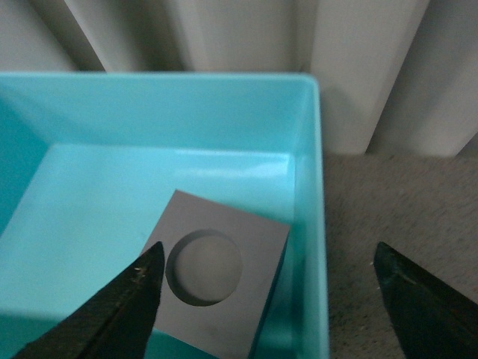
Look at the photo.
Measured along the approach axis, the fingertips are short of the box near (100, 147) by twenty-five centimetres.
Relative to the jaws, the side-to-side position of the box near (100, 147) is seventeen centimetres to the left.
